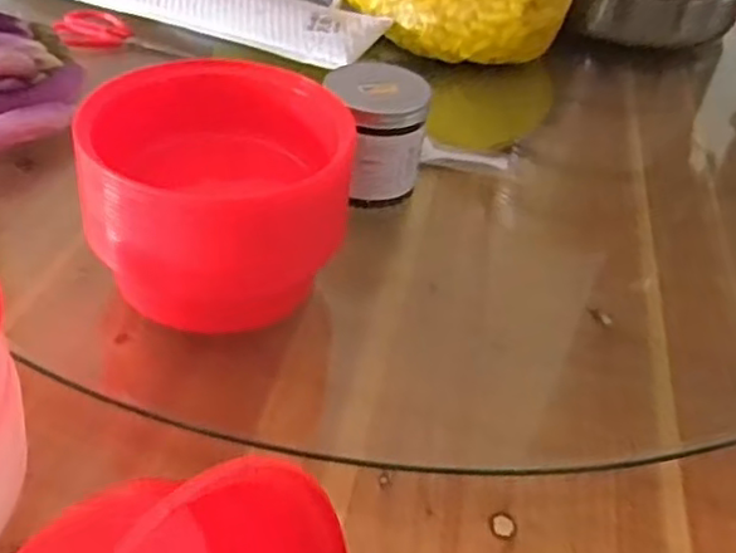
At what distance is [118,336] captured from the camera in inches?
21.11

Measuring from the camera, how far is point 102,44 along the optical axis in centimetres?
81.5

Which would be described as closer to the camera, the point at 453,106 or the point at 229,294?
the point at 229,294

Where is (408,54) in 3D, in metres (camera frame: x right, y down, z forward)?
(0.042, -0.245, 0.864)

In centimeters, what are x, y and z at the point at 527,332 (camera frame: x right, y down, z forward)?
(11.3, 3.9, 58.2)

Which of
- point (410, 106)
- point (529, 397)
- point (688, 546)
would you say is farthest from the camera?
point (410, 106)

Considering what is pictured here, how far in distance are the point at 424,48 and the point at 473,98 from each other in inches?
3.04

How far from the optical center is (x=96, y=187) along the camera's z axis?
0.455m

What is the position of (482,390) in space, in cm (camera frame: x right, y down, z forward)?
(7.5, 7.5, 54.0)

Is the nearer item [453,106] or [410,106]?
[410,106]

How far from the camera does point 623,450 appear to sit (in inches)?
20.22

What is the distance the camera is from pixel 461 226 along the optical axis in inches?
27.03

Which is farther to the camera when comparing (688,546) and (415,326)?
(415,326)

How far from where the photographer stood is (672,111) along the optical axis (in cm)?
87.8

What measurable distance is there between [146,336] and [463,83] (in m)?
0.481

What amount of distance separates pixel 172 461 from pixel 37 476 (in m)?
0.077

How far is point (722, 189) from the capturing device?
0.783 meters

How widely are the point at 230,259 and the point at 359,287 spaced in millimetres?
138

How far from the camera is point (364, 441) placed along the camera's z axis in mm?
491

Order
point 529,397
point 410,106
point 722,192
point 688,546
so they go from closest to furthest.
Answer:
point 688,546 < point 529,397 < point 410,106 < point 722,192

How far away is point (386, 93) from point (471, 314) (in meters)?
0.178

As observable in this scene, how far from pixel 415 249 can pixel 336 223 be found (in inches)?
5.65

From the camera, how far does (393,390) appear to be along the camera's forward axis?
52.8cm
